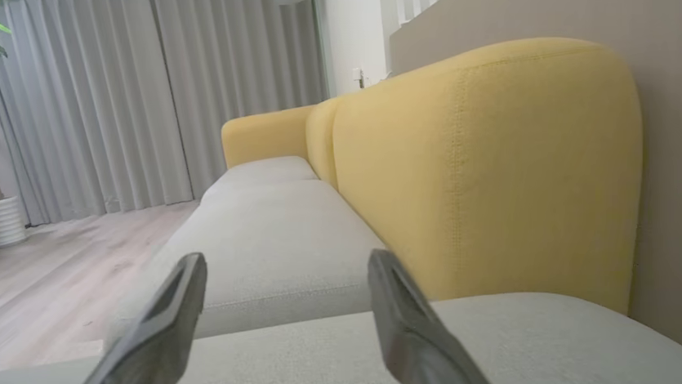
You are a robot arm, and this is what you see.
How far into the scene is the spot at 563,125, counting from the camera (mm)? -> I'd estimate 613 mm.
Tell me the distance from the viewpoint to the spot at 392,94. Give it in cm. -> Looks like 87.8 cm.
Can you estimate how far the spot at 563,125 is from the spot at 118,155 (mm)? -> Somewhere around 3854 mm.
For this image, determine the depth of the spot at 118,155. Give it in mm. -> 3606 mm.
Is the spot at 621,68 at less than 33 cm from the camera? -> Nope
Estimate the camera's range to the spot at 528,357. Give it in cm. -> Close to 38.6 cm.
